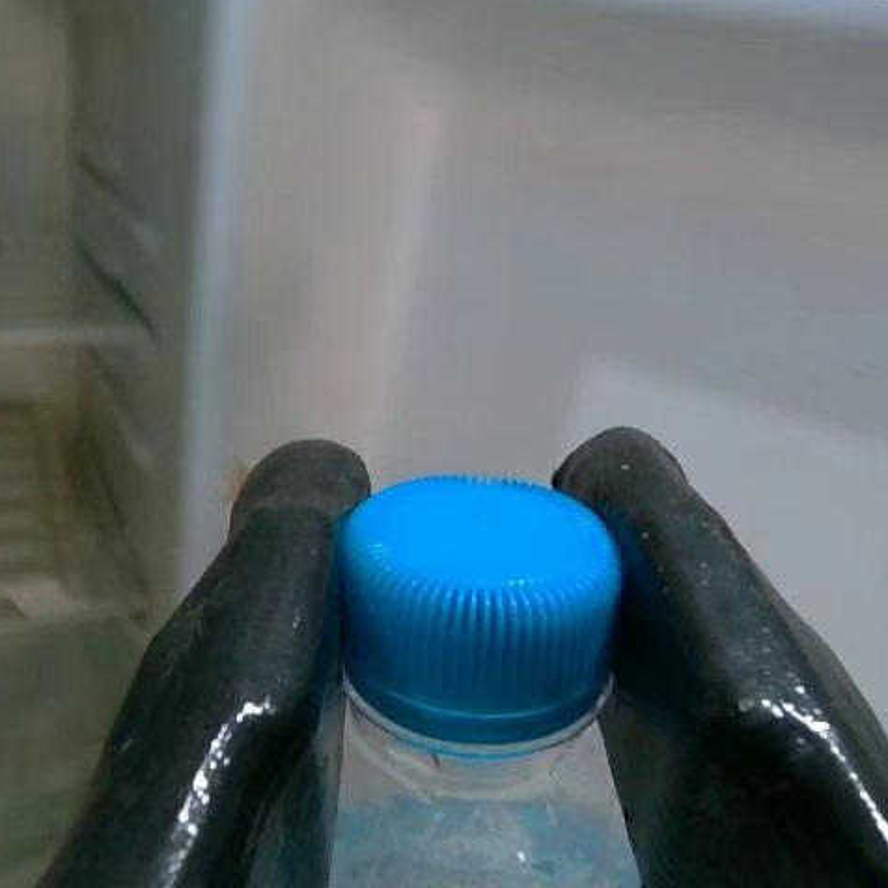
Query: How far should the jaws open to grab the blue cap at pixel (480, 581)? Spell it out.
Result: twenty-five millimetres
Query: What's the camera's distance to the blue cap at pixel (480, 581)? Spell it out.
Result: sixty-six millimetres
